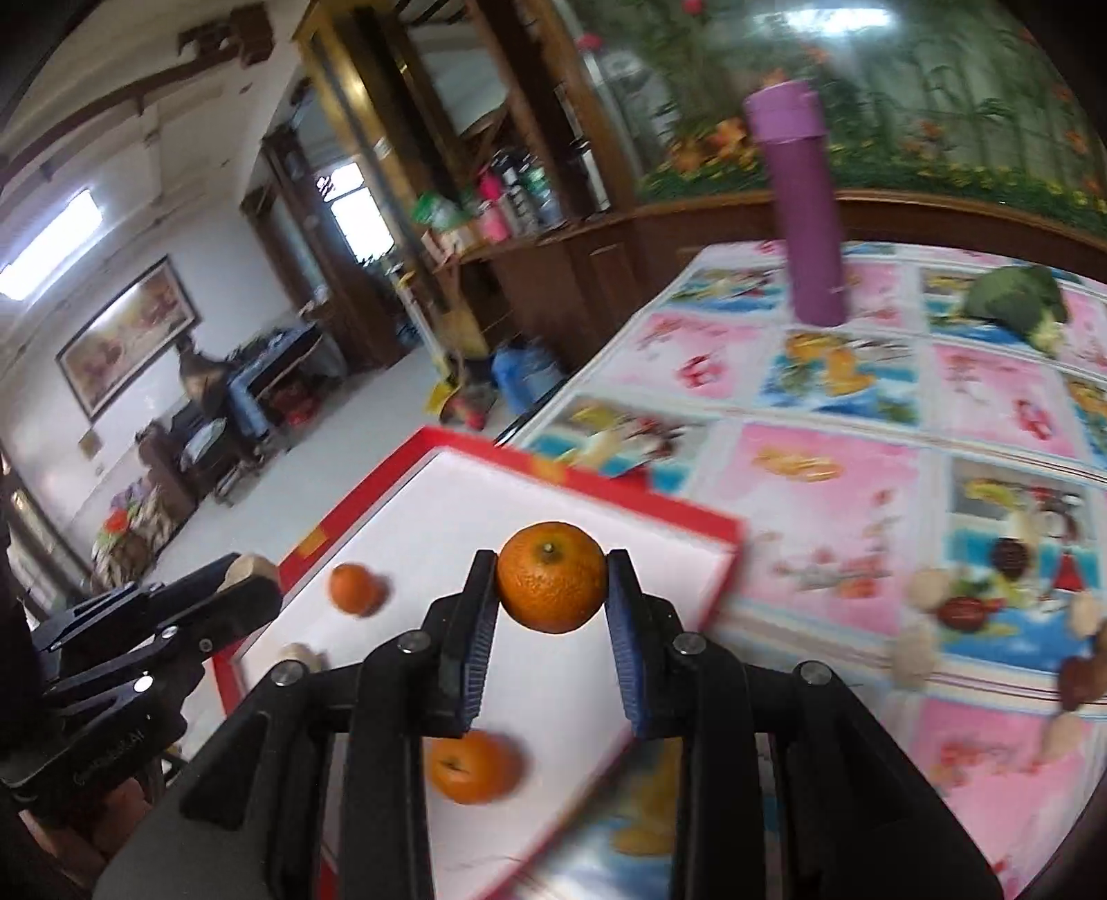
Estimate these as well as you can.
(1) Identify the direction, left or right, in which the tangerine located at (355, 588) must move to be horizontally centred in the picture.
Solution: Right.
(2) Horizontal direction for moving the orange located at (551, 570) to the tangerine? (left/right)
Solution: Left.
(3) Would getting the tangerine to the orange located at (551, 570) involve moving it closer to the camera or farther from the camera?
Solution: Closer.
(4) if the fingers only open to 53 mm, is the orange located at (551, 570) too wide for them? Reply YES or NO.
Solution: NO.
